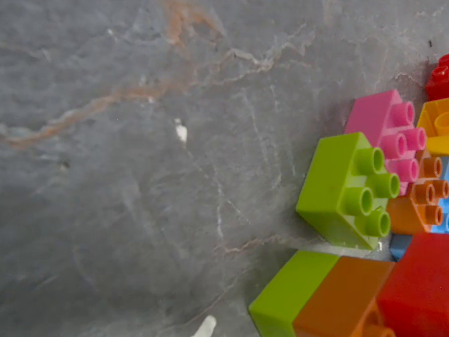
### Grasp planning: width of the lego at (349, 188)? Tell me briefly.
1.4 in, roughly.

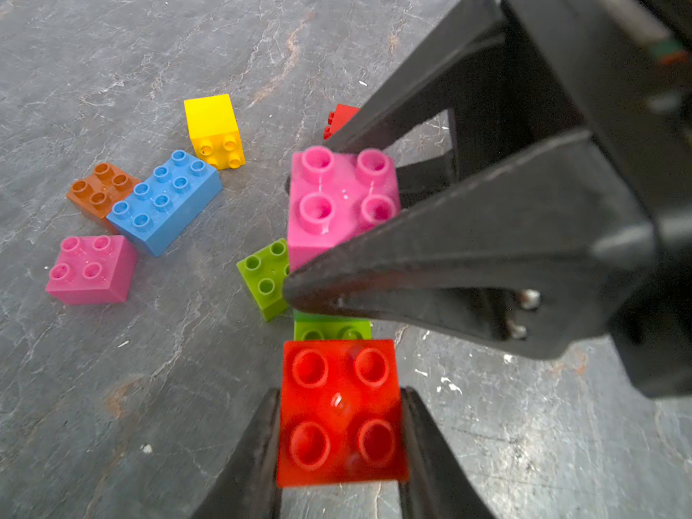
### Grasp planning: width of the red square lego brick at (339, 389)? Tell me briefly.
1.2 in, roughly.

